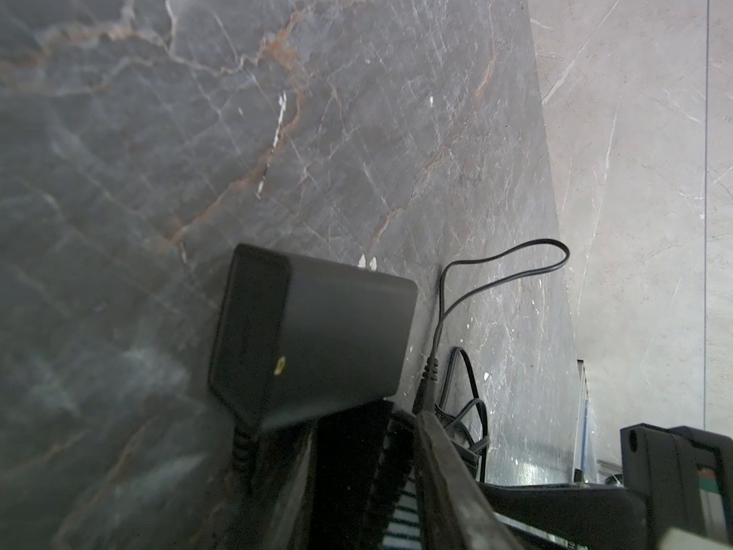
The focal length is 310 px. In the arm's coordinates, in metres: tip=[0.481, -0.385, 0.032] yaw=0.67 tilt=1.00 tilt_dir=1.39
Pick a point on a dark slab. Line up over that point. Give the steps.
Dark slab: pixel (143, 132)
Going straight down, the gripper lands at: (362, 437)
Error right in the image ≈ -0.058 m
Error up in the image ≈ 0.074 m
Image right, in the arm's axes = (cos(yaw), sin(yaw)) = (cos(0.67), sin(0.67)) = (0.784, 0.621)
Image up, in the arm's axes = (-sin(yaw), cos(yaw)) = (-0.621, 0.784)
Move = error right × image right + error up × image up = -0.058 × (0.784, 0.621) + 0.074 × (-0.621, 0.784) = (-0.091, 0.022) m
Goal = tip + move = (0.481, -0.385) + (-0.091, 0.022) = (0.390, -0.363) m
Length of the move = √((-0.091)² + 0.022²) = 0.094 m
Already lined up (within 0.02 m)? 0.094 ≥ 0.02, so no
